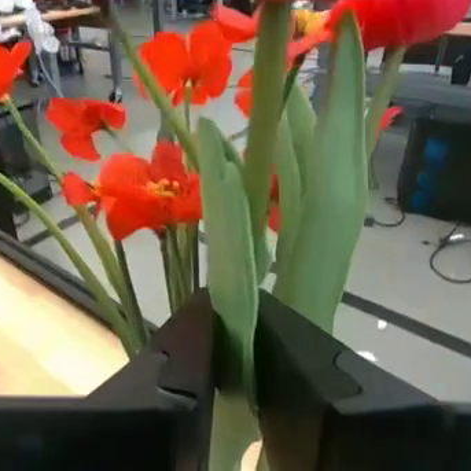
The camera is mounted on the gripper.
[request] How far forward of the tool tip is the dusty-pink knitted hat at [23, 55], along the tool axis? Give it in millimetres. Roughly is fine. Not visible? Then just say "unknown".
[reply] unknown
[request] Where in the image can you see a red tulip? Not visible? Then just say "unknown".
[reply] [408, 4]
